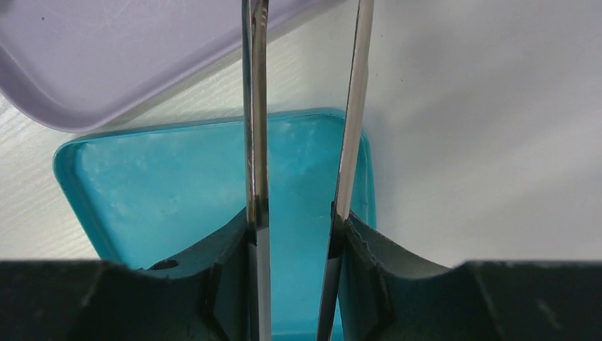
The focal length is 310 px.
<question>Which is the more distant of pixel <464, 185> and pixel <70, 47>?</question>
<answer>pixel <464, 185></answer>
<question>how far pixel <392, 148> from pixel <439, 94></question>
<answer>0.037 meters</answer>
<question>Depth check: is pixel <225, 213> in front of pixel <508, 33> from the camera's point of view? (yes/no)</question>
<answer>no</answer>
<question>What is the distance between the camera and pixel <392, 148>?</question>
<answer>0.174 meters</answer>
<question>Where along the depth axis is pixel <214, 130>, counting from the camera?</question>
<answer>0.173 meters</answer>
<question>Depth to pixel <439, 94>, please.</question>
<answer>0.159 meters</answer>
